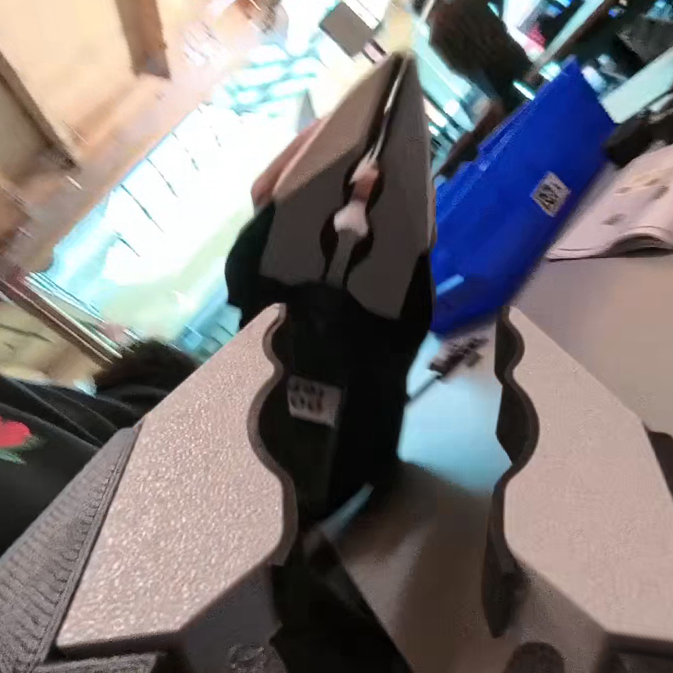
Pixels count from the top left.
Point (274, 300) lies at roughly 0.246 m from the camera.
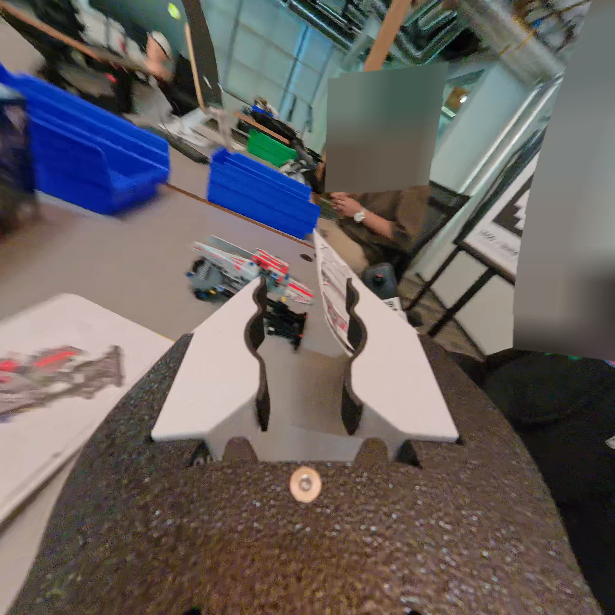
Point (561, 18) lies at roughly 2.627 m from the camera.
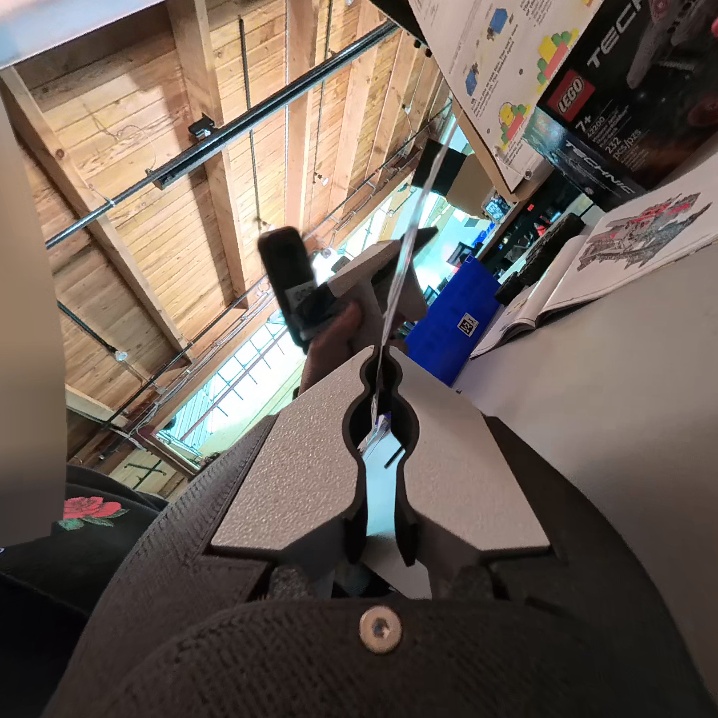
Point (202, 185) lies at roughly 3.923 m from the camera.
